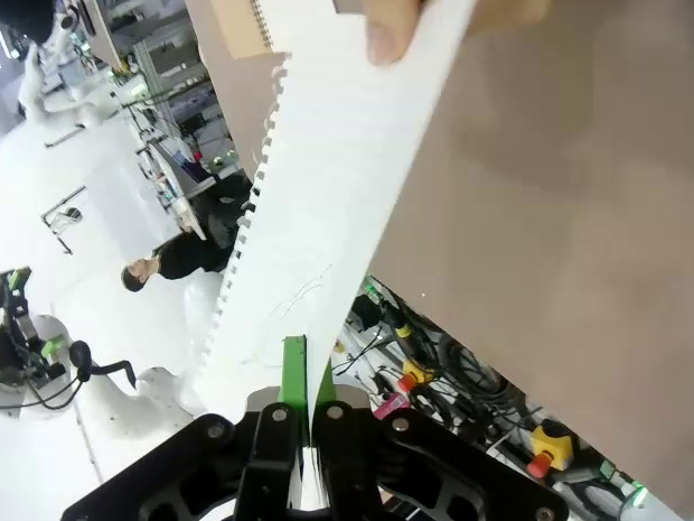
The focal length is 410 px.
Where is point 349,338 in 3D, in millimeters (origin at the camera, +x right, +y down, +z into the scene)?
(8, 231, 1187)

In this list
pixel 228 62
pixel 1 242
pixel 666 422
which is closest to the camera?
pixel 666 422

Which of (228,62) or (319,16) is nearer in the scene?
(319,16)

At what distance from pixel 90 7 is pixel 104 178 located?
1.037 m

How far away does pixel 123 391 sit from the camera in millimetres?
781

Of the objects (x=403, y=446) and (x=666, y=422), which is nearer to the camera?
(x=403, y=446)

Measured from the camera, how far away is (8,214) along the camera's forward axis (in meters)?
1.935

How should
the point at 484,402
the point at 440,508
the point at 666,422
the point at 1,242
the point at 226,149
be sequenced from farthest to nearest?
the point at 226,149 → the point at 1,242 → the point at 484,402 → the point at 666,422 → the point at 440,508

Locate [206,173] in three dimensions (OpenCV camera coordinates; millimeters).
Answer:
(-963, -602, 2645)

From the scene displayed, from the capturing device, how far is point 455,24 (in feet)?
0.368

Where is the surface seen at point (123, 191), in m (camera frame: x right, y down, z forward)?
(-1.335, -0.420, 2.164)

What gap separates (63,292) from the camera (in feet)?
7.324

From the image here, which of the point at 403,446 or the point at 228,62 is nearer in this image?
the point at 403,446

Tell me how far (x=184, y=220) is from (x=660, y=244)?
2.464 metres

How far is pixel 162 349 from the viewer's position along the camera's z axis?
2489 mm

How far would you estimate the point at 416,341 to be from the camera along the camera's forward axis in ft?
2.945

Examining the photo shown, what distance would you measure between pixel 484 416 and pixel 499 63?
76.8cm

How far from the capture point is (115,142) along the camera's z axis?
216.6cm

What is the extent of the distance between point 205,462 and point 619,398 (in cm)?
37.4

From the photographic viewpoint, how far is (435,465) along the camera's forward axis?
8.7cm

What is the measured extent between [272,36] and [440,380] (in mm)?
809

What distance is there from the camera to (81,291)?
89.44 inches

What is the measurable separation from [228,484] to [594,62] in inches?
10.13
